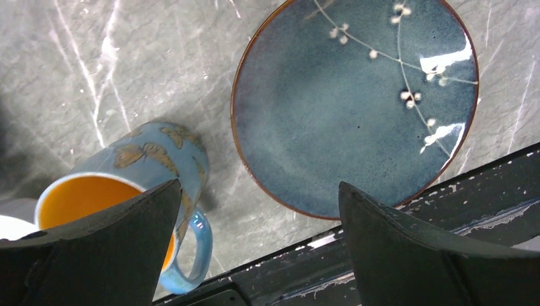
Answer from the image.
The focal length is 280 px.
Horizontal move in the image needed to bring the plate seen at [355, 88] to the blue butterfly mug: left.
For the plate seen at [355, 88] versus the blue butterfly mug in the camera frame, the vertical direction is up.
